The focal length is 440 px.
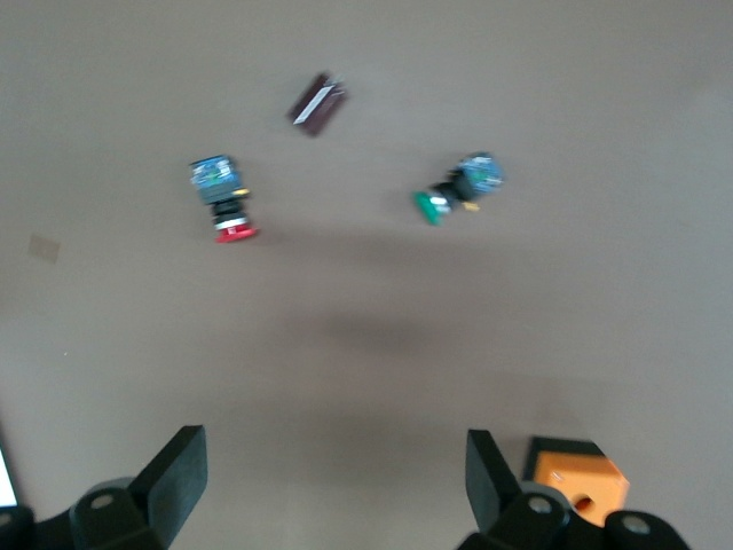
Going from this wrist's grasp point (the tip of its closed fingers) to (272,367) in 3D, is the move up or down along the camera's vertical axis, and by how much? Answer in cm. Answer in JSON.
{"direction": "down", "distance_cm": 3.8}

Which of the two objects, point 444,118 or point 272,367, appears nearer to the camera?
point 444,118

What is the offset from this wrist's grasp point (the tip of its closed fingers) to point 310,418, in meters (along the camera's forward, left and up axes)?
(0.331, 0.055, -0.099)

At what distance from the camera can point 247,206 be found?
0.442m

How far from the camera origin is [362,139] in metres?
0.425

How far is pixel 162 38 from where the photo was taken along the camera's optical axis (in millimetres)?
406

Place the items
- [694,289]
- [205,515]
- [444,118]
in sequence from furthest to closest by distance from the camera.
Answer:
[205,515], [694,289], [444,118]

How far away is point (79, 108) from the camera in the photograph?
0.422m

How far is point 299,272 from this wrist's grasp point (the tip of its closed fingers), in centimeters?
30.6

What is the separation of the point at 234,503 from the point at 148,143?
1.357ft

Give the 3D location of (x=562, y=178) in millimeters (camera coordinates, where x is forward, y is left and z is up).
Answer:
(429, -188, 96)

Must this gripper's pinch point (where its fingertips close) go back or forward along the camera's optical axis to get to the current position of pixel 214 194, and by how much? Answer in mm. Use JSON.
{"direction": "forward", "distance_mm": 247}

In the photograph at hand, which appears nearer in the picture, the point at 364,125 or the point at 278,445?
the point at 364,125

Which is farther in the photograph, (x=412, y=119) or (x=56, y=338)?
(x=56, y=338)

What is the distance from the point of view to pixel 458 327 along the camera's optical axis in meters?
0.467

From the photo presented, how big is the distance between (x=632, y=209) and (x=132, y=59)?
0.502 m

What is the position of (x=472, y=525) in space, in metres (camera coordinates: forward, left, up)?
(0.526, -0.123, -0.297)

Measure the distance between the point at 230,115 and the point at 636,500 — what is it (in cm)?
61.7

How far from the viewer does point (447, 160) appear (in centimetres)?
42.7

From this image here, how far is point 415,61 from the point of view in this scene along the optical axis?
40.7 centimetres

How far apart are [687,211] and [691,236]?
26 mm

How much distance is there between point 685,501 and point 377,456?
14.39 inches

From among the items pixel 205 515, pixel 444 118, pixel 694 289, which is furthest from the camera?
pixel 205 515

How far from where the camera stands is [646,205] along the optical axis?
434mm

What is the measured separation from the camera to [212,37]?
40.6 cm

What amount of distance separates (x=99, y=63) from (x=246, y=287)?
0.251m

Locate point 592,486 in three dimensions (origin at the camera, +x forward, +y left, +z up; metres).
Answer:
(0.444, -0.226, -0.212)
